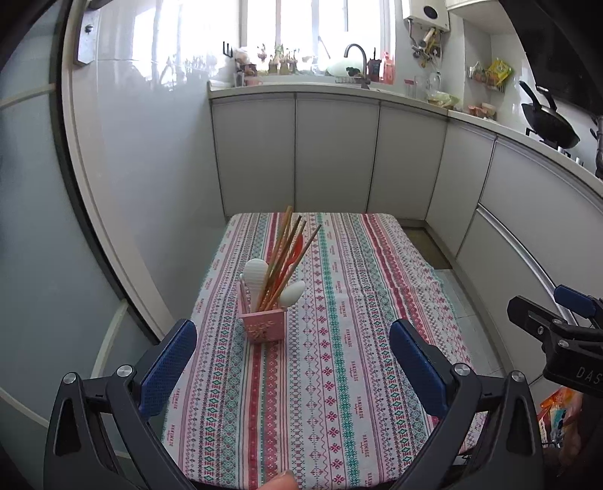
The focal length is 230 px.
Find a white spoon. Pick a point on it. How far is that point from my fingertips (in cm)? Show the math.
Where the fingertips would meet: at (294, 314), depth ≈ 13.1 cm
White spoon: at (292, 293), depth ≈ 34.4 cm
Forward = object depth − fingertip depth = 34.4 − 13.1 = 21.3 cm
Right of the fingertips ≈ -0.4 cm
Down from the fingertips ≈ 2.3 cm
Distance = √(forward² + right² + down²) = √(21.3² + (-0.4)² + 2.3²) = 21.4 cm
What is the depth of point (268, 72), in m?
1.20
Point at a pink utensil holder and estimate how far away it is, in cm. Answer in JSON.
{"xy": [262, 325], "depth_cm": 37.8}
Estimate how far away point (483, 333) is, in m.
0.72
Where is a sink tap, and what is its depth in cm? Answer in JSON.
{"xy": [365, 82], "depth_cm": 108.8}
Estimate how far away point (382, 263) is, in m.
0.60
